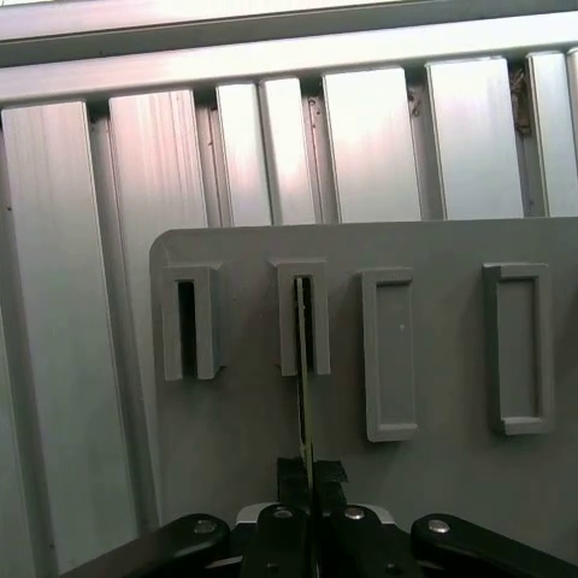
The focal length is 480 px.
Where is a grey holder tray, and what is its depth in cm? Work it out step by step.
Position in the image: (489, 378)
Edges: (407, 223), (407, 524)
Span in the image = 524 - 223 = 301 px
Actual span ≈ 10.8 cm
Distance from the camera = focal length * actual span / span in the image = 480 * 10.8 / 301 = 17.2 cm
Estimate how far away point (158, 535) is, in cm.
10.0
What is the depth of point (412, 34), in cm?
17.7
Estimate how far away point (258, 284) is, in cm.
16.7
